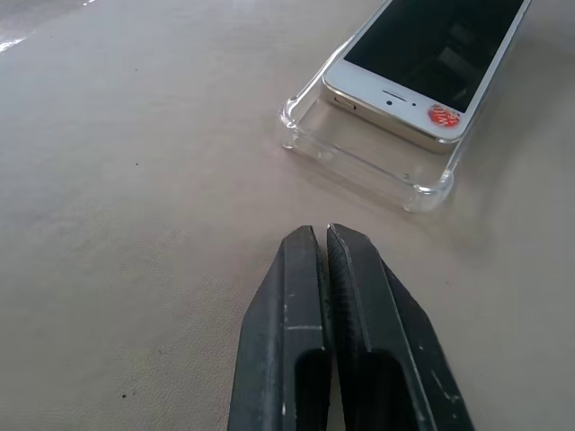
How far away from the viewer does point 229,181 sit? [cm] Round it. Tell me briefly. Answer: Estimated at 12 centimetres.
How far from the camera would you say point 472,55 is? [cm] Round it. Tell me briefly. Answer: Depth: 14 centimetres.
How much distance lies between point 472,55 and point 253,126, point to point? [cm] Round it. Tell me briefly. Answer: Looks like 9 centimetres.
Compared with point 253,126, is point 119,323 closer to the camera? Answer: Yes
